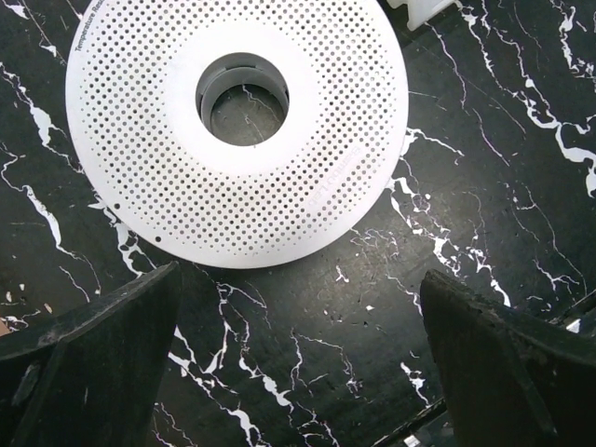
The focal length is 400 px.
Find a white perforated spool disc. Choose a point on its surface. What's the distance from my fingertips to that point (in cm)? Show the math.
Where the fingertips would meet: at (298, 275), depth: about 14.9 cm
White perforated spool disc: at (238, 207), depth: about 23.6 cm
Ahead = object depth - fingertip depth = 23.6 - 14.9 = 8.7 cm
Right of the fingertips: about -3.6 cm
Down from the fingertips: about -3.0 cm
Straight-line distance = sqrt(ahead^2 + right^2 + down^2) = sqrt(8.7^2 + (-3.6)^2 + (-3.0)^2) = 9.9 cm
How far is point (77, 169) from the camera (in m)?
0.290
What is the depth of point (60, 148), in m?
0.289
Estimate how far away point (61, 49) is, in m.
0.285
